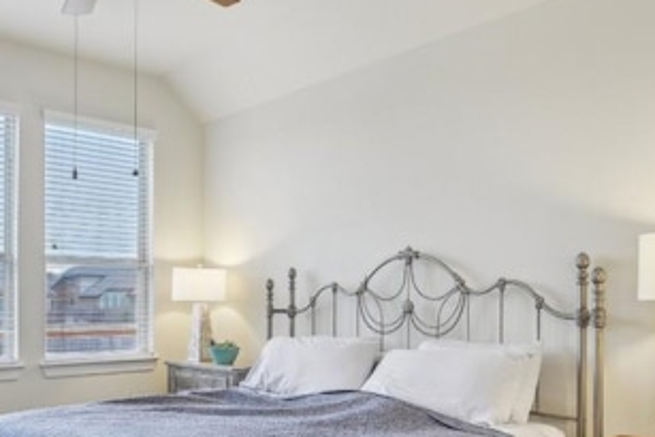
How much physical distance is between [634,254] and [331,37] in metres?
2.15

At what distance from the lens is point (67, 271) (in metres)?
4.44

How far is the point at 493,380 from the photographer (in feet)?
9.48

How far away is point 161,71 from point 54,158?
109 centimetres

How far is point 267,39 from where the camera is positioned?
170 inches

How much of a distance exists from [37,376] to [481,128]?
3213 millimetres

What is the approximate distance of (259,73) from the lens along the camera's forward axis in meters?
4.65

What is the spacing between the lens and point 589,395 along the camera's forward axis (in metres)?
3.03

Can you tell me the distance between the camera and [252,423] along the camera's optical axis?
270cm

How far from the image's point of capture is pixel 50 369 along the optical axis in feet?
13.8

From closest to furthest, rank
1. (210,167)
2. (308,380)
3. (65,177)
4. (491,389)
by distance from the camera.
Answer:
(491,389) < (308,380) < (65,177) < (210,167)

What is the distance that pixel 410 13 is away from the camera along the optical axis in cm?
379

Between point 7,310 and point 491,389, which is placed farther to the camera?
point 7,310

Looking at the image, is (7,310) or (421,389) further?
(7,310)

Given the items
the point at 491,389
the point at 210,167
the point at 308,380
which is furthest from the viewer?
the point at 210,167

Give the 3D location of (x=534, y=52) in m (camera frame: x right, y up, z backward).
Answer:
(0.99, 0.78, -3.44)

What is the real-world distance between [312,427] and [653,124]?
1.94 m

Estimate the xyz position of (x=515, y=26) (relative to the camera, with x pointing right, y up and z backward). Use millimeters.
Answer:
(913, 931, -3530)

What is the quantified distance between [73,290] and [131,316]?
20.2 inches

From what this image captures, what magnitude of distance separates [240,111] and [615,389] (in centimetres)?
328

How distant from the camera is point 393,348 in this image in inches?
150

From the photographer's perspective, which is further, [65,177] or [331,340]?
[65,177]

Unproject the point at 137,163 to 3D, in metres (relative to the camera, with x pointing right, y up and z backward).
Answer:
(-1.48, 0.42, -4.96)
